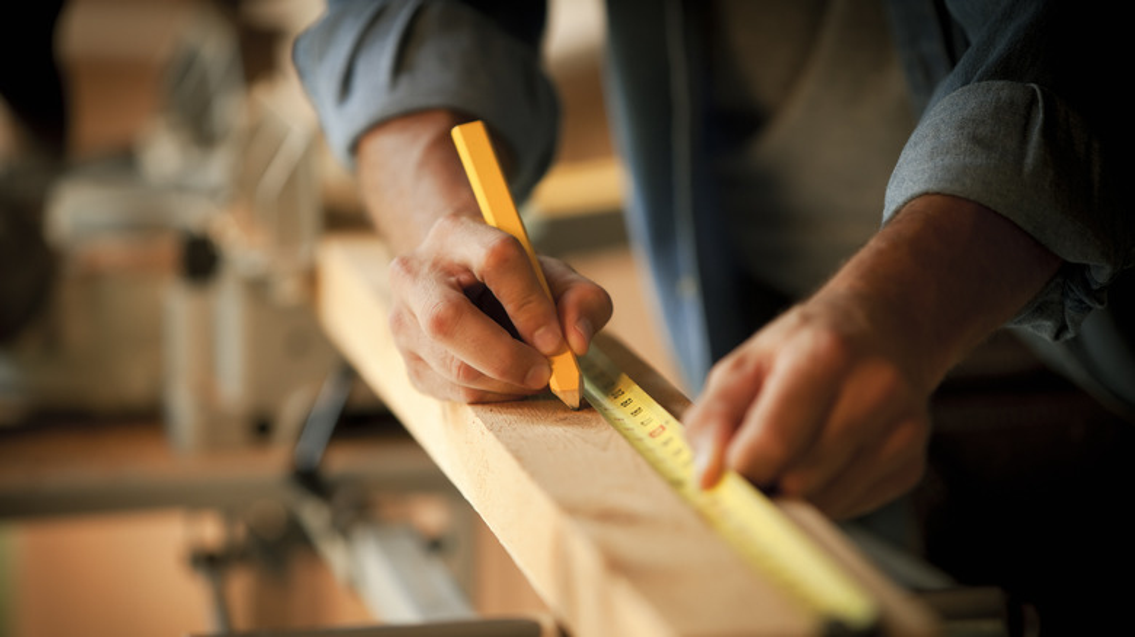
Measured point to point, the yellow carpenter pencil @ (x=511, y=226) and the yellow tape measure blade @ (x=728, y=501) are 206 millimetres apart.
A straight line from the spot at (x=1113, y=195) to the spot at (x=965, y=243) would be 94 millimetres long.
Judging by eye, the yellow carpenter pencil @ (x=511, y=226) is 738 millimetres from the camera.
The distance between the lens and the yellow tape measure blade @ (x=728, y=501) is 594 millimetres.
Measured point to point, the spot at (x=901, y=419) and the spot at (x=1035, y=249) are 128 millimetres apart.
The distance from the camera to the spot at (x=965, y=243) is 637 millimetres.
Of the spot at (x=1113, y=195) and the spot at (x=901, y=419), the one in front from the camera's view is the spot at (x=901, y=419).
